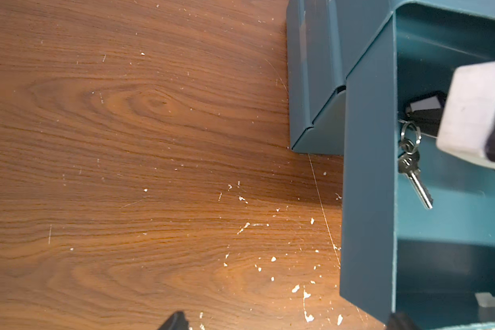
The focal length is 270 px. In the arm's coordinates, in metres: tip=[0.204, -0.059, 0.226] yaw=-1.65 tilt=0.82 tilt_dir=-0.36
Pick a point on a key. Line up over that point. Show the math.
Key: at (409, 160)
Going straight down, the gripper lands at: (230, 275)
Error right in the image ~ 0.113 m
Error up in the image ~ 0.083 m
Image right, in the arm's axes = (cos(yaw), sin(yaw)) = (cos(-1.65), sin(-1.65)) = (-0.079, -0.997)
Image up, in the arm's axes = (-sin(yaw), cos(yaw)) = (0.997, -0.079)
Move = error right * image right + error up * image up = 0.113 * (-0.079, -0.997) + 0.083 * (0.997, -0.079) = (0.074, -0.119) m
Goal = tip + move = (0.204, -0.059) + (0.074, -0.119) = (0.278, -0.178) m
Distance to move = sqrt(0.074**2 + (-0.119)**2) = 0.140 m
Lined up to begin with (within 0.02 m)? 0.140 >= 0.02, so no
